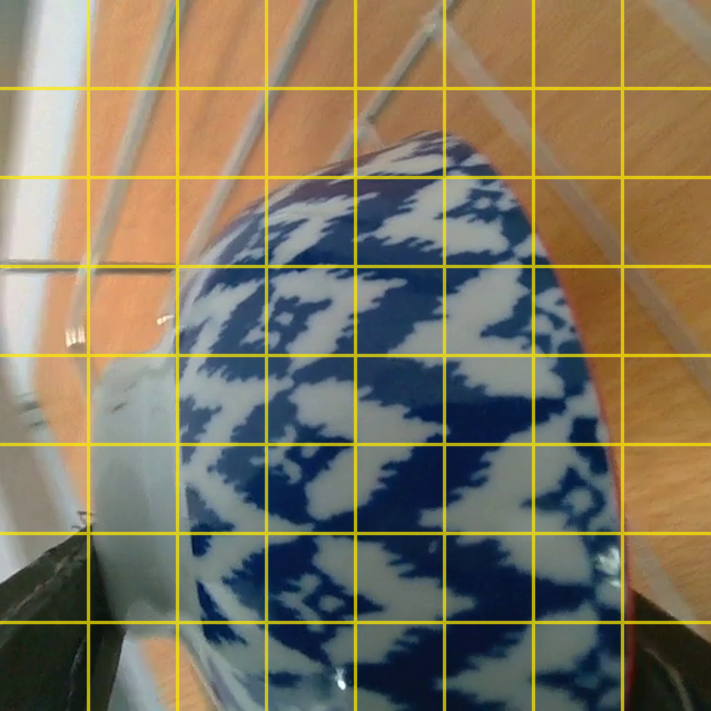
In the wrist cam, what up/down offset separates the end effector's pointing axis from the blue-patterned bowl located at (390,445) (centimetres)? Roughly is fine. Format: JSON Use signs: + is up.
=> {"up_cm": 4}
